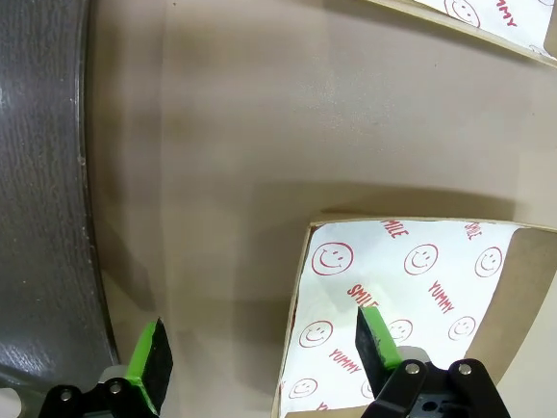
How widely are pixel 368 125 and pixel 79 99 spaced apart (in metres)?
0.114

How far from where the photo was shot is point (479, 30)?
0.116m

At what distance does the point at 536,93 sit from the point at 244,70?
0.469 ft

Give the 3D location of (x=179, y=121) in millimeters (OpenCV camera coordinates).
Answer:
(-38, -33, 127)

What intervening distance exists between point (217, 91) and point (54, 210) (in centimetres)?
8.5

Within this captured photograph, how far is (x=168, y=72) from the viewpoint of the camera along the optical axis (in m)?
0.120

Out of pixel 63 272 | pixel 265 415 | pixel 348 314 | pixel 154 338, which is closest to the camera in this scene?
pixel 154 338

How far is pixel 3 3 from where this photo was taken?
0.308ft

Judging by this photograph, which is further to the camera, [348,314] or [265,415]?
[265,415]

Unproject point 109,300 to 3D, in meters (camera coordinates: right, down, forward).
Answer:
(-0.082, 0.044, 0.151)

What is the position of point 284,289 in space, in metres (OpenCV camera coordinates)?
(0.003, 0.037, 0.157)

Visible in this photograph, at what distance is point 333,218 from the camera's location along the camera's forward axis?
0.147m

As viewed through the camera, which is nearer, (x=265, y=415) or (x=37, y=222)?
(x=37, y=222)

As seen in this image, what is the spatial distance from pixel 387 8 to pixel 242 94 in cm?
6.8

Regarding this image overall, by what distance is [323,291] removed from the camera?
155 millimetres

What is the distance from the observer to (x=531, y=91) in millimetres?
134

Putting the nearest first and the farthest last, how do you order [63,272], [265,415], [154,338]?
[154,338] → [63,272] → [265,415]

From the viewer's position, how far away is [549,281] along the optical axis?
0.142m

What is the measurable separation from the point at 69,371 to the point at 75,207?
0.341 feet

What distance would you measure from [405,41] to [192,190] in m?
0.105

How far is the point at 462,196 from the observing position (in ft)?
0.493

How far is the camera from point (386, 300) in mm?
161

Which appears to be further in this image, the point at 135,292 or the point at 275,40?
the point at 135,292
